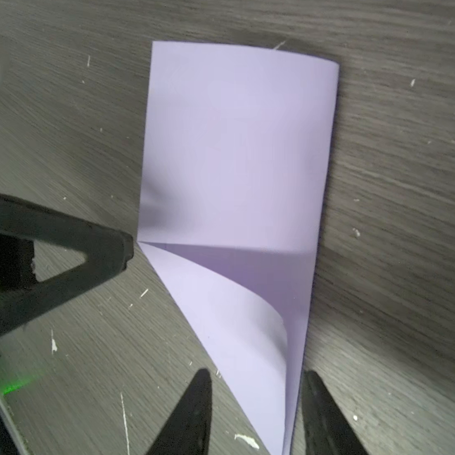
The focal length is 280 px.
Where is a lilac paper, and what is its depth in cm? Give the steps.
Pixel: (239, 104)
Edges: (138, 241), (315, 263)
Apparent size = √((315 - 138)² + (263 - 241)²) = 178 px
True size ≈ 9.5 cm
Distance from the camera = focal length · true size / apparent size = 280 · 9.5 / 178 = 14.9 cm
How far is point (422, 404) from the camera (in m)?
0.121
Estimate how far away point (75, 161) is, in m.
0.253
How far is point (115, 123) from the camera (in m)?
0.229
